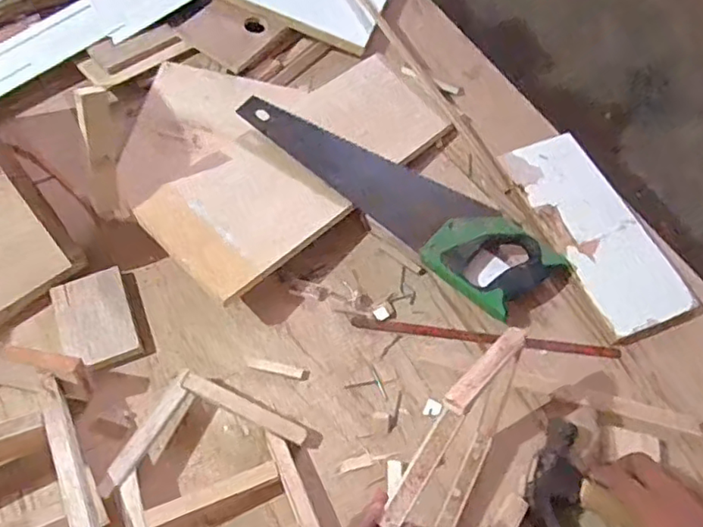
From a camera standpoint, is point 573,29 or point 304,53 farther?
point 573,29

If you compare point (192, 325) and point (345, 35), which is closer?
point (192, 325)

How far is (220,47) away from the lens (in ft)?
2.834

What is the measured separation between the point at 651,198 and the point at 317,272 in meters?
1.471

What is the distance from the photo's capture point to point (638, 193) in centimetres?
187.6

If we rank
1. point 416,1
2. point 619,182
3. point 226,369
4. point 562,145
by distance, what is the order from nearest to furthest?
point 226,369 < point 562,145 < point 416,1 < point 619,182

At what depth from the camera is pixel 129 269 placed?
2.386 ft

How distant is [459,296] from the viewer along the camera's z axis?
724mm

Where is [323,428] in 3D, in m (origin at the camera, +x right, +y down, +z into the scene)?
(-0.031, 0.178, 0.645)

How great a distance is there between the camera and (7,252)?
0.688m

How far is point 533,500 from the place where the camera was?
600 mm

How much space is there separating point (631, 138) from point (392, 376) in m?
1.670

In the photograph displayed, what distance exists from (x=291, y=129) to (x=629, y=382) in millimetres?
510

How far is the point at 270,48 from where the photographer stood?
869 millimetres

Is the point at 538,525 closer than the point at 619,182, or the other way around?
the point at 538,525

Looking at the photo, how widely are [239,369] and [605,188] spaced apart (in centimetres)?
52.2

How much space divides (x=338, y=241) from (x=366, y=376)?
17.8 cm

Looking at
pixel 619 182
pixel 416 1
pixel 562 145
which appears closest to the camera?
pixel 562 145

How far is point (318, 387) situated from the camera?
66.8 centimetres

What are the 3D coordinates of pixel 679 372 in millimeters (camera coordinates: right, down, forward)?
(374, 125, 685)

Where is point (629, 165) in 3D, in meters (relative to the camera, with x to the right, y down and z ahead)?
(0.938, -0.331, 2.030)

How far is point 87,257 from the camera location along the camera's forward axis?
71.6 cm

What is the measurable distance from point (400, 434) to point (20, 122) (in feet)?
2.170
